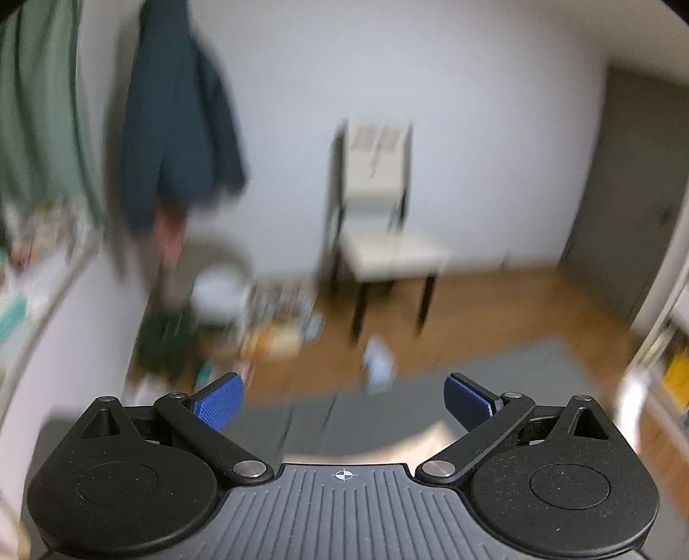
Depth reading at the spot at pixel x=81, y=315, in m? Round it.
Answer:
It's 0.8 m away.
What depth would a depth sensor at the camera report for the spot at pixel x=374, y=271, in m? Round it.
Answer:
The camera is 1.2 m from the spot at pixel x=374, y=271.
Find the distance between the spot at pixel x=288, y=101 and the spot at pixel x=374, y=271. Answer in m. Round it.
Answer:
Best guess: 0.8 m.
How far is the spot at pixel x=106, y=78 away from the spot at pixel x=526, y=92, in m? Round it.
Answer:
My estimate is 2.1 m.
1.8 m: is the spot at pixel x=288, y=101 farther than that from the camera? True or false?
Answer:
False.
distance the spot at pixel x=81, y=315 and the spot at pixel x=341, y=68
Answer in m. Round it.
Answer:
My estimate is 1.4 m.
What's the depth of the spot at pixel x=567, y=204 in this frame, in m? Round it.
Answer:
The depth is 2.0 m.
